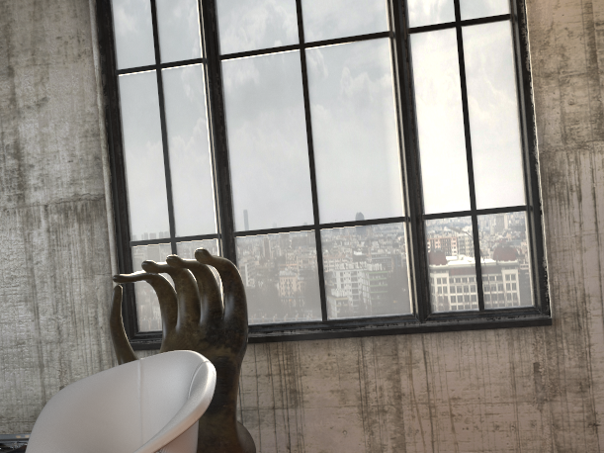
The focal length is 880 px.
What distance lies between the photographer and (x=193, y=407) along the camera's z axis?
330 centimetres

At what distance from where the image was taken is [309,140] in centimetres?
504

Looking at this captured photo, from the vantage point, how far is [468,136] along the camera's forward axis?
481 cm

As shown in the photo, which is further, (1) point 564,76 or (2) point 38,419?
(1) point 564,76

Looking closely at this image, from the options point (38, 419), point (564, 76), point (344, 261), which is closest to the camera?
point (38, 419)

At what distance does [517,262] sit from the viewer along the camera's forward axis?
186 inches

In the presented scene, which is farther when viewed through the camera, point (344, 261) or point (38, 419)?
point (344, 261)

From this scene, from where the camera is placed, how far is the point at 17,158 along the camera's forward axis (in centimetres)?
541

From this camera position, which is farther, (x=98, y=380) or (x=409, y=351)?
(x=409, y=351)

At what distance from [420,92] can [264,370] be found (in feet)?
5.89

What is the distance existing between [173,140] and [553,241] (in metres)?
2.27

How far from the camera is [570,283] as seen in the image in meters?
4.56

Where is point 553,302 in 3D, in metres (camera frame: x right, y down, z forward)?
(1.33, 0.40, 4.58)

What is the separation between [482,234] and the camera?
4789 millimetres

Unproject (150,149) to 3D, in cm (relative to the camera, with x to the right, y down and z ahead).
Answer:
(-91, -46, 530)

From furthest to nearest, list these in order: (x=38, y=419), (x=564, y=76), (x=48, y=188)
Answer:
1. (x=48, y=188)
2. (x=564, y=76)
3. (x=38, y=419)

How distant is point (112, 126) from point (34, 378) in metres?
1.61

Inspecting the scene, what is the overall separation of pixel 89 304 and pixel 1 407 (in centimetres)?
89

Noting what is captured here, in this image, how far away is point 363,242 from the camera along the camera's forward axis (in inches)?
195

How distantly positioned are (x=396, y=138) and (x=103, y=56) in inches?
73.0

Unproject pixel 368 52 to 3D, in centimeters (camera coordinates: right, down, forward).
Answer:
(37, -97, 497)

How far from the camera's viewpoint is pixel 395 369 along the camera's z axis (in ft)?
15.7

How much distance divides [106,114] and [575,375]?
3.10 metres
